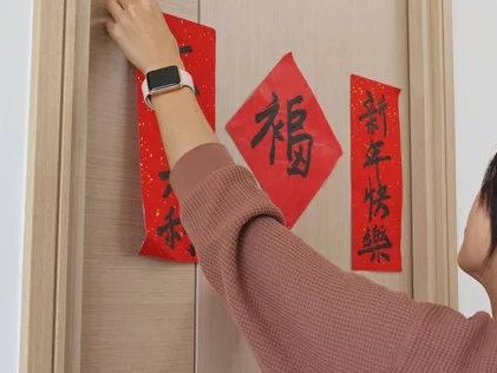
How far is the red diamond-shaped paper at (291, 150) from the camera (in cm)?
117.8
